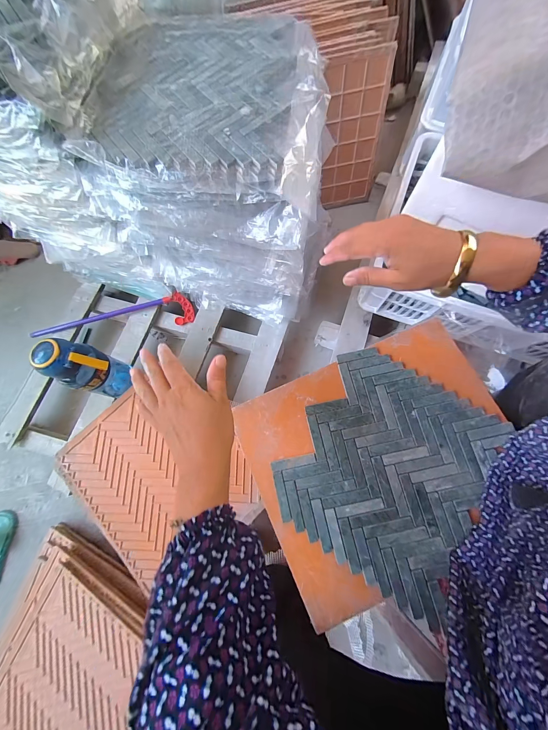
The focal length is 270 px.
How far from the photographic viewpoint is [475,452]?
37.9 centimetres

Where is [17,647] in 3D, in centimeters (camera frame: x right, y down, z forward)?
(-44.2, 48.6, 47.3)

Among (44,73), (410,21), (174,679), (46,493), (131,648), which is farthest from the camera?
(410,21)

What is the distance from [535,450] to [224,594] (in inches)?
14.97

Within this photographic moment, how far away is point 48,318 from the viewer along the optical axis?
70.5 centimetres

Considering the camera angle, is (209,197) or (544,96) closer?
(544,96)

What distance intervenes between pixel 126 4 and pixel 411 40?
36.69 inches

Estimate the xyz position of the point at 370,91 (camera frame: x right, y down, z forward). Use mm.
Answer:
(216, -620, 603)

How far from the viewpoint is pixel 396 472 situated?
1.234 ft

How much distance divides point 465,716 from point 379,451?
0.226 m

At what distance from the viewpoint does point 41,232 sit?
0.482 metres

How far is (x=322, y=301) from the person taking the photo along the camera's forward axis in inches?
28.39

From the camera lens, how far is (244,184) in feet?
1.089

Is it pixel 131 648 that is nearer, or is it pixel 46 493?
pixel 131 648

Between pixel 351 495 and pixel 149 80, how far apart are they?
0.613 m

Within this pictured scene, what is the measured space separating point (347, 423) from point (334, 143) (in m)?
0.704

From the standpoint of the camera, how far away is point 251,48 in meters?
0.351

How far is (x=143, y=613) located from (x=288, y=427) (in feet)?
1.364

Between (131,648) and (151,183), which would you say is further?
(131,648)

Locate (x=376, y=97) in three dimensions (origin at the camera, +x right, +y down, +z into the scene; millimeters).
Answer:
(235, -617, 615)

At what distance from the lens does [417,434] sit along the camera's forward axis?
38.7 cm

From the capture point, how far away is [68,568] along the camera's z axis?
508 millimetres

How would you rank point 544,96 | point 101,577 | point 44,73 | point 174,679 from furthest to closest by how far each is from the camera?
point 101,577 > point 44,73 > point 544,96 > point 174,679
